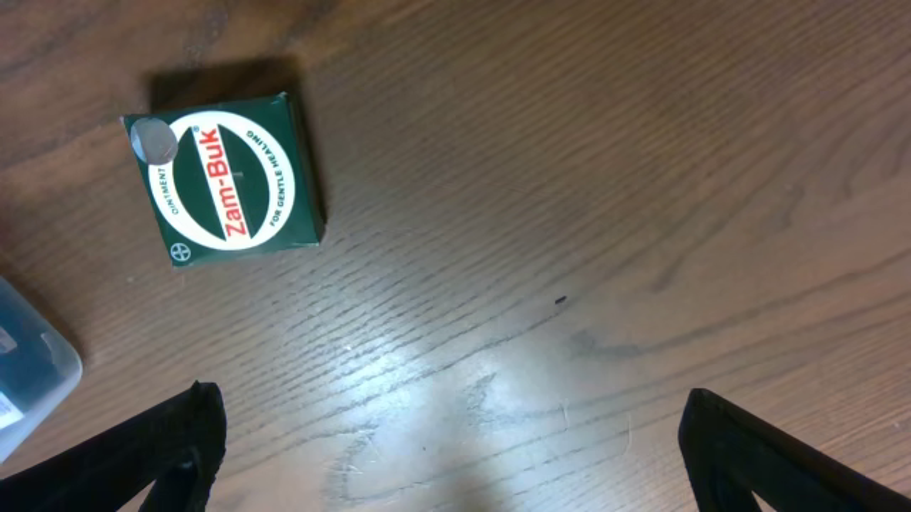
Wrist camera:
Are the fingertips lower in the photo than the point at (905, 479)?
No.
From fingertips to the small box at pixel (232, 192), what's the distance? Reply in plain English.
Distance is 0.137 m.
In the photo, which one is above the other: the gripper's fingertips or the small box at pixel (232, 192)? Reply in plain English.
In the photo, the small box at pixel (232, 192) is above the gripper's fingertips.
